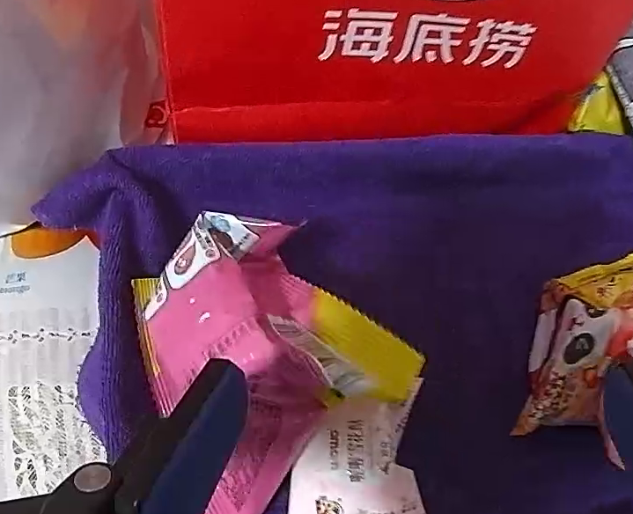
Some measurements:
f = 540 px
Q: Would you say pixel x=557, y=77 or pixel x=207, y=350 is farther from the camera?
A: pixel x=557, y=77
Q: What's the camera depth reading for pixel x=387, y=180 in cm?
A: 26.3 centimeters
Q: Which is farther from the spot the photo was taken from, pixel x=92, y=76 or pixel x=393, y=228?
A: pixel x=393, y=228
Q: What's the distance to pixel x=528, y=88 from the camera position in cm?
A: 24.8 centimeters
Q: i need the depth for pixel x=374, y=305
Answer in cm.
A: 24.4 centimeters
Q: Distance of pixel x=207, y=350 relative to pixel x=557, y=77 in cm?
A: 21.2 centimeters
